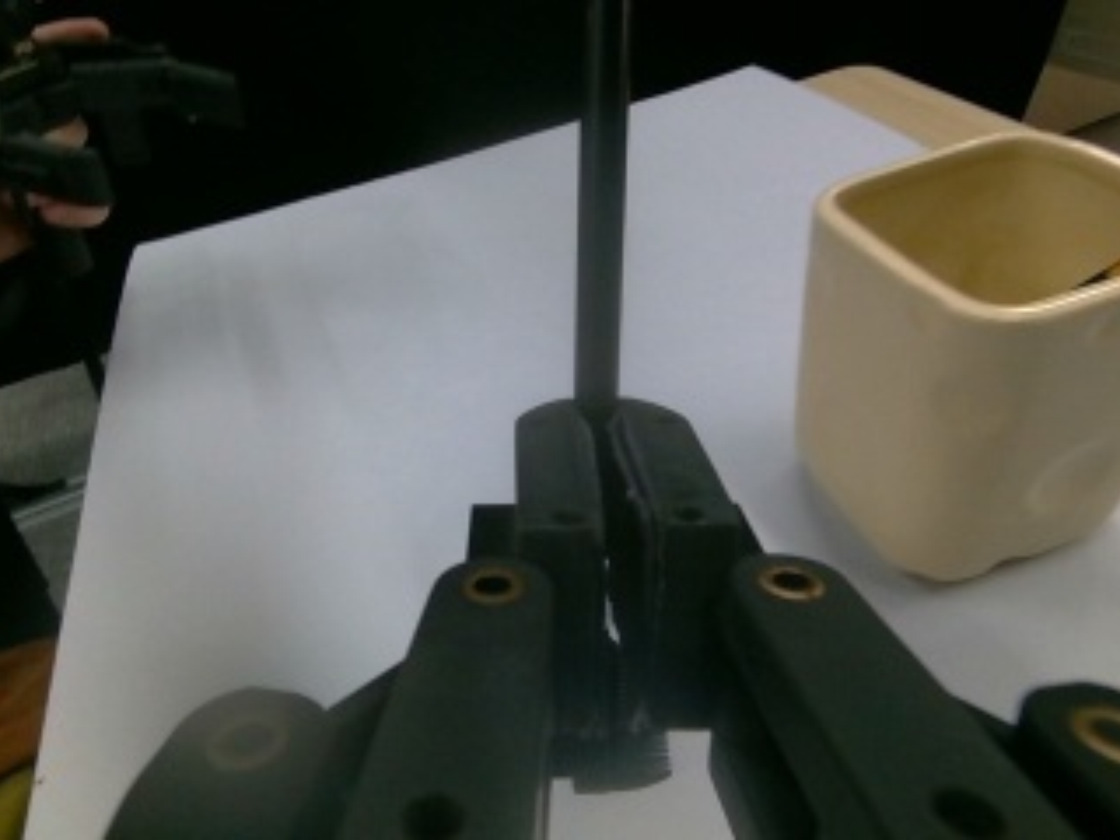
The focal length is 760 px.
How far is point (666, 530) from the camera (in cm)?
7.1
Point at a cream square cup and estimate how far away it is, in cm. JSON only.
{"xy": [988, 376], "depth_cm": 18.2}
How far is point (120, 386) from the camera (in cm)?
41.4
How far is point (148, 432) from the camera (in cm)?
37.9
